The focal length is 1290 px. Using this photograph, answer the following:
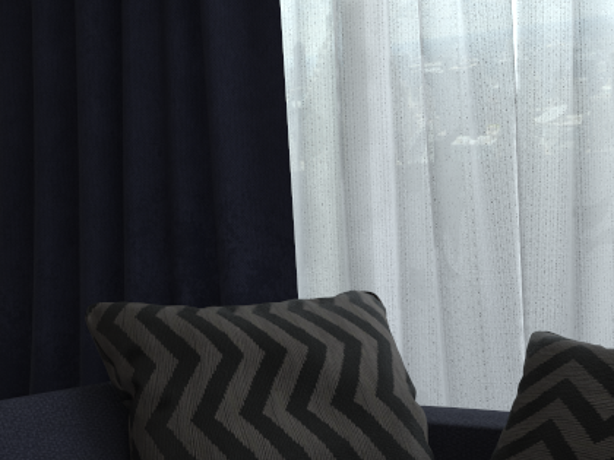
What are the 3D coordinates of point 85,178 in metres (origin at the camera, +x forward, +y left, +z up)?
(3.59, 0.62, 0.14)

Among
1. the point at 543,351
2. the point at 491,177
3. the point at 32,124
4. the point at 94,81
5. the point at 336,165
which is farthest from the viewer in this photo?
the point at 32,124

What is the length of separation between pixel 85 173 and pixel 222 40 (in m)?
0.58

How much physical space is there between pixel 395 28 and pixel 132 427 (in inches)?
53.6

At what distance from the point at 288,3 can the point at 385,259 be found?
0.71 meters

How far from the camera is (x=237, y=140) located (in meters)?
3.34

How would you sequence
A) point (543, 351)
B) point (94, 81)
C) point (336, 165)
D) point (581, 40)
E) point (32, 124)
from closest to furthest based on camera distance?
1. point (543, 351)
2. point (581, 40)
3. point (336, 165)
4. point (94, 81)
5. point (32, 124)

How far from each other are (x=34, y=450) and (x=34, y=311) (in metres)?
1.73

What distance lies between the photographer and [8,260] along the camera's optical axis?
3.84m

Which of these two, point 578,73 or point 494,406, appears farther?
point 494,406

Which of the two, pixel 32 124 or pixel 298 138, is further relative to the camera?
pixel 32 124

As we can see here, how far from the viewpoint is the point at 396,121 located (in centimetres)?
313

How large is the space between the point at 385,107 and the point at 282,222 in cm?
39

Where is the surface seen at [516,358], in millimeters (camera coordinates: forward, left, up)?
(2976, -471, -291)

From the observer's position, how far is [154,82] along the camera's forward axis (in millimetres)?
3505

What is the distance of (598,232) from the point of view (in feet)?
9.34

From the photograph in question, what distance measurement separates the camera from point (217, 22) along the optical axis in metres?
3.34

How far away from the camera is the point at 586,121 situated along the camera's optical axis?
9.25 ft

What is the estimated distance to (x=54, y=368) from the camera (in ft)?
12.3

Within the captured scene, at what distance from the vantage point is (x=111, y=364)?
7.30ft

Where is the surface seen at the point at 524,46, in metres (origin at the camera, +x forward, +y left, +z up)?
(2.93, -0.48, 0.41)

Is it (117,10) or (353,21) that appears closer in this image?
(353,21)

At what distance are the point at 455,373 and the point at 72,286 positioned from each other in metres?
1.26
